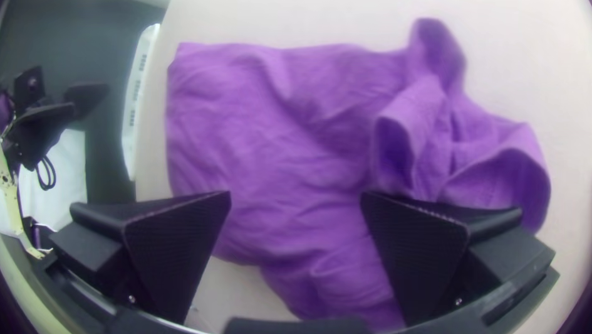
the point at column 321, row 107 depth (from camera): 0.11 m.
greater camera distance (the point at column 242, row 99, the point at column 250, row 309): The point at column 250, row 309.
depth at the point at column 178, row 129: 0.15 m.
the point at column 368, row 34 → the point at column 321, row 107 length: 0.09 m.
